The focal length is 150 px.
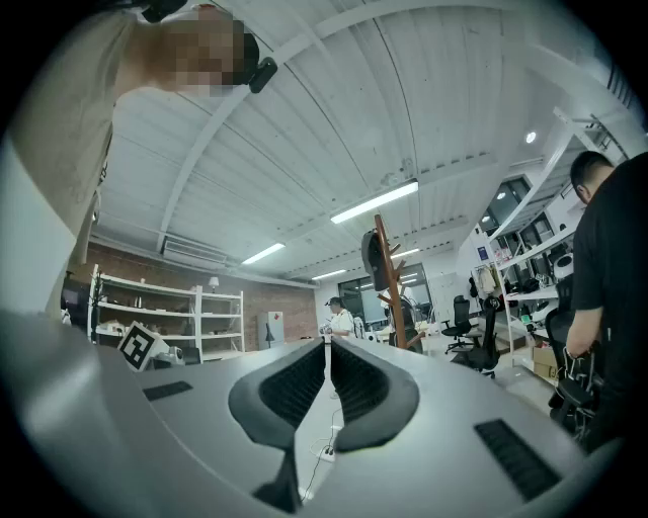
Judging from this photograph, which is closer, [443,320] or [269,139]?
[269,139]

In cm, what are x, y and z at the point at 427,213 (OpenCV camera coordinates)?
(204.5, -99.5, 272.6)

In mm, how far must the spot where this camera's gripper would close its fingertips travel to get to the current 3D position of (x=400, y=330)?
551

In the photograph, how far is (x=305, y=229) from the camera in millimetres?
2689

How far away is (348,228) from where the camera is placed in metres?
3.025

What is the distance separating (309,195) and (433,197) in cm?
214.2

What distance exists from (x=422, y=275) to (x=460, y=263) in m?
1.318

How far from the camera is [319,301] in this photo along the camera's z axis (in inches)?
219.50

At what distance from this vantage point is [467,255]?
393.7 centimetres

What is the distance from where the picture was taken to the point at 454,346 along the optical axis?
97.57 inches

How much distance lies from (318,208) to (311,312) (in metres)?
4.382

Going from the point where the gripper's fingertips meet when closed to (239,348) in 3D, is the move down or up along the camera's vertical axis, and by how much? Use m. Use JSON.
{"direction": "down", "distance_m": 2.036}

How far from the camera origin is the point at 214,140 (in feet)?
3.467

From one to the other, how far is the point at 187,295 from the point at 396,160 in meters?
4.558

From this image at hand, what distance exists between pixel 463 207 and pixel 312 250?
3629 mm

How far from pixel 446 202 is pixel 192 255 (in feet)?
16.884

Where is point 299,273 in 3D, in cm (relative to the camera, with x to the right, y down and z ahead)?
(-94.8, 37.5, 497.7)

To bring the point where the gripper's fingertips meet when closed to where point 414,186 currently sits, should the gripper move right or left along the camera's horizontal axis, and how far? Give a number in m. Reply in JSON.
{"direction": "right", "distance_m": 1.012}

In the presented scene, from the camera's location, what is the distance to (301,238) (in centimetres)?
318.3

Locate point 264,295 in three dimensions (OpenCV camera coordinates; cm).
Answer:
(-196.5, 104.6, 449.4)

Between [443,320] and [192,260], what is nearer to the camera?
[192,260]

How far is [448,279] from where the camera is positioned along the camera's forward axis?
13.031 feet

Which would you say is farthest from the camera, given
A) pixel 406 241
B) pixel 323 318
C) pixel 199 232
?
pixel 323 318

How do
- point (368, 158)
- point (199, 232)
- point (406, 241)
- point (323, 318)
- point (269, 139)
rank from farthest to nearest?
point (323, 318)
point (406, 241)
point (199, 232)
point (368, 158)
point (269, 139)

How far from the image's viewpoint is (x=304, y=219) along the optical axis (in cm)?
255.8

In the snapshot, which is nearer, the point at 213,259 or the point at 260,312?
the point at 213,259

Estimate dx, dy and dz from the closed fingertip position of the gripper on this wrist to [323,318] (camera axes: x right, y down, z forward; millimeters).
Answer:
(-153, 1982, 5257)
